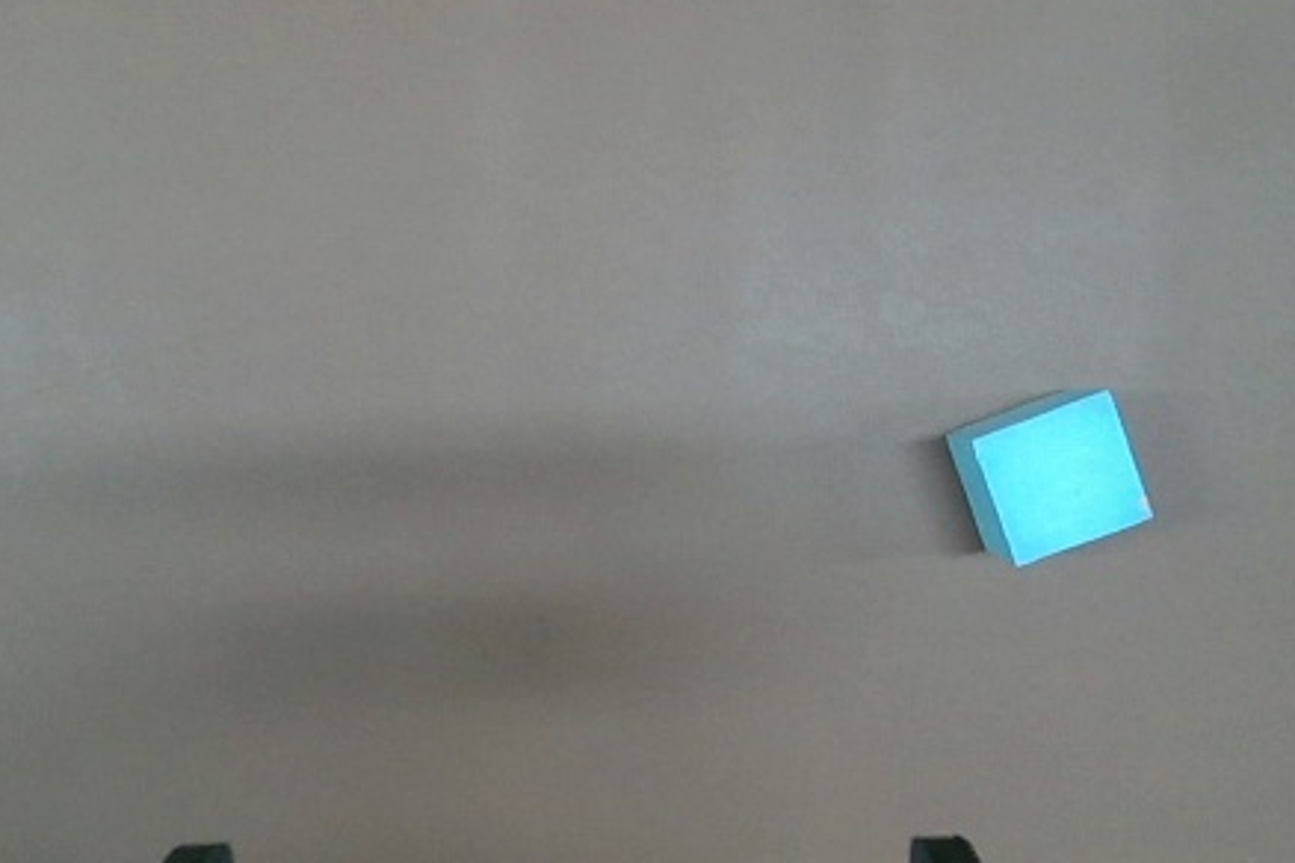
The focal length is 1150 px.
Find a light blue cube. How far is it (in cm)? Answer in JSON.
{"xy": [1048, 468], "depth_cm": 48.5}
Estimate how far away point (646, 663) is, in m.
0.55
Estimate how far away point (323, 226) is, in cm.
55.1
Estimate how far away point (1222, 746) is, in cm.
54.1
